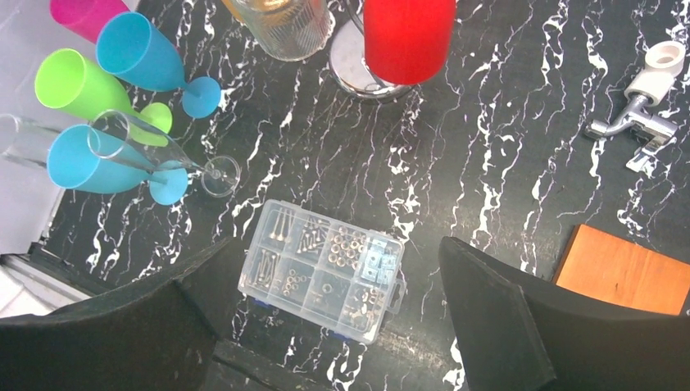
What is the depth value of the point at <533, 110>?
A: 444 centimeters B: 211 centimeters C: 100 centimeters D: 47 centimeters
D
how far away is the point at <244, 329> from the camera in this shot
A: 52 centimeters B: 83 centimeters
A
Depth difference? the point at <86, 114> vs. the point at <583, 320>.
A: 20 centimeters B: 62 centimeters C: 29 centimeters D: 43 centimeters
D
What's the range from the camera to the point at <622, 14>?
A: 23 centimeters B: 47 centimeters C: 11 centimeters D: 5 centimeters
B
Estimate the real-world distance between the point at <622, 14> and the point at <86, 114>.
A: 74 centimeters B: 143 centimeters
A
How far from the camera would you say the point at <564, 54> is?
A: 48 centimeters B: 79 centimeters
A
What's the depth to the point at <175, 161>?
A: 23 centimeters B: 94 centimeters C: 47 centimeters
C
